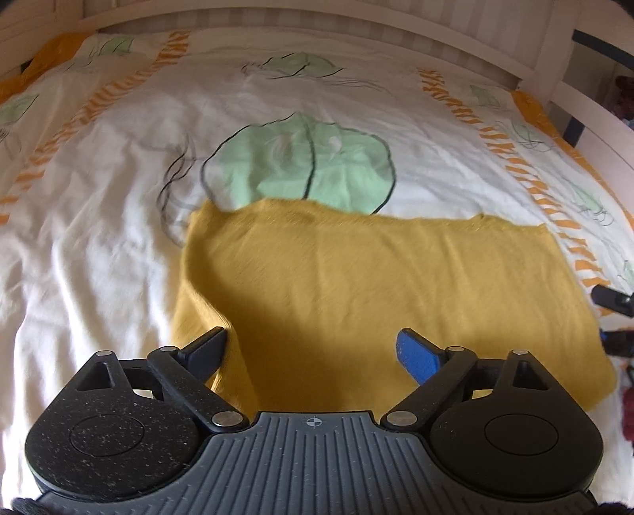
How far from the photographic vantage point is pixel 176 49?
65.6cm

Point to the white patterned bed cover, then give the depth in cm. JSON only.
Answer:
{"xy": [99, 237], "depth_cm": 21.2}

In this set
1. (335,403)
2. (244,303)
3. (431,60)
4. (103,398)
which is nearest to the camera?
(103,398)

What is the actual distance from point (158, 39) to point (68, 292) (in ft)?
3.096

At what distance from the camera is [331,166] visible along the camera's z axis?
12.80 inches

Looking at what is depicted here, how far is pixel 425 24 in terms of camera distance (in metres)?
0.702

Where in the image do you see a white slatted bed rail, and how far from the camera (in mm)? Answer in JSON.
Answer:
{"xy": [317, 23], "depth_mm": 751}

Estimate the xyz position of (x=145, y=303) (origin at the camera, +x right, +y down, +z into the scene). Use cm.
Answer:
(-12.0, 2.8, 18.6)

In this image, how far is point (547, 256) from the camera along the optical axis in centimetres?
25.8

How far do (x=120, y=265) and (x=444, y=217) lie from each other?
31.0 centimetres

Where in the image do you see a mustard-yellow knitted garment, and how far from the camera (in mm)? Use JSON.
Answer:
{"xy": [396, 285], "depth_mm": 213}

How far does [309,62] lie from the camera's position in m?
0.662

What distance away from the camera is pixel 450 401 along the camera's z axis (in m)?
0.070

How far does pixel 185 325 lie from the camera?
0.554 ft

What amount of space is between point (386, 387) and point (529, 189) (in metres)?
0.453

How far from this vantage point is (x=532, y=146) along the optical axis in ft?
1.766

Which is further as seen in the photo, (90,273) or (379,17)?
(379,17)

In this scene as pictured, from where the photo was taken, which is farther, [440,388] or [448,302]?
[448,302]

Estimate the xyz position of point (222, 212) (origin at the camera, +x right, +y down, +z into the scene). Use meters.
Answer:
(-0.079, -0.044, 0.244)

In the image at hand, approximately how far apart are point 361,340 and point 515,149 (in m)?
0.597
